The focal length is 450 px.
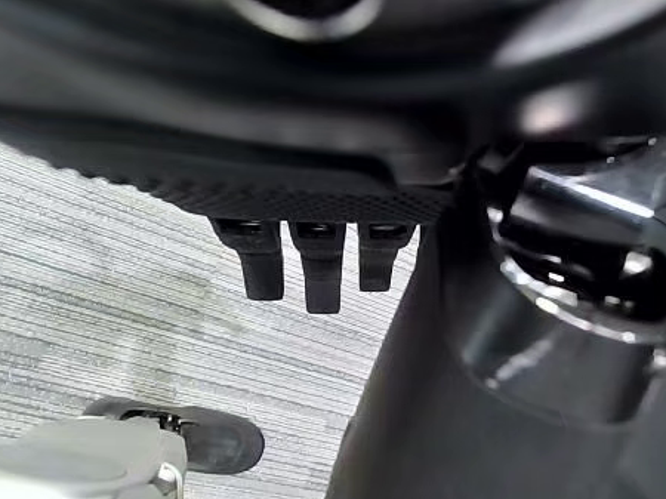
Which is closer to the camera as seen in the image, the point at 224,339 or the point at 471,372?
the point at 471,372

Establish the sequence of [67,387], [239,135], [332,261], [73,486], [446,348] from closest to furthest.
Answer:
[239,135], [446,348], [332,261], [73,486], [67,387]

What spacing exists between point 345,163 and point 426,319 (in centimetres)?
4.1

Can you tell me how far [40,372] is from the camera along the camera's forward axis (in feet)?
1.686

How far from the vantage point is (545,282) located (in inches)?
2.85

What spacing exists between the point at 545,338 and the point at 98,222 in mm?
584

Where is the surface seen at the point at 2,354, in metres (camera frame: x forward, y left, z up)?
(0.505, 0.337, -0.110)

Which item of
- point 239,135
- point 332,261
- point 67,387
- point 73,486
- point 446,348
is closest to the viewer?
point 239,135

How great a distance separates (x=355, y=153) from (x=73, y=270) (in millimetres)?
566

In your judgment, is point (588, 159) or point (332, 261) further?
point (332, 261)

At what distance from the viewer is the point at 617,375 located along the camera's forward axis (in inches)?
2.67

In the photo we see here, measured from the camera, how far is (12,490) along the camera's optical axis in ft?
0.659

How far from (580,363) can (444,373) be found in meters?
0.026

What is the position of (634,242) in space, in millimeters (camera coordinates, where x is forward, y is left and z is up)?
(72, -52, 1)

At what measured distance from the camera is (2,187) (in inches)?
21.27

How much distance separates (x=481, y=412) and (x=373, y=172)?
4.8 centimetres

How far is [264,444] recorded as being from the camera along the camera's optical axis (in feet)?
1.952

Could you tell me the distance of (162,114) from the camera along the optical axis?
0.202 feet

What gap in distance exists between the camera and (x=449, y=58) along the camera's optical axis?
0.053 m

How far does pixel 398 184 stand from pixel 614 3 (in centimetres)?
3.7

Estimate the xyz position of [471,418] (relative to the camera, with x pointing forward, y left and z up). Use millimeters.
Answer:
(80, -26, -32)

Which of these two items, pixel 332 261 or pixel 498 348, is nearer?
pixel 498 348

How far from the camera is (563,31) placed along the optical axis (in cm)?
4.8
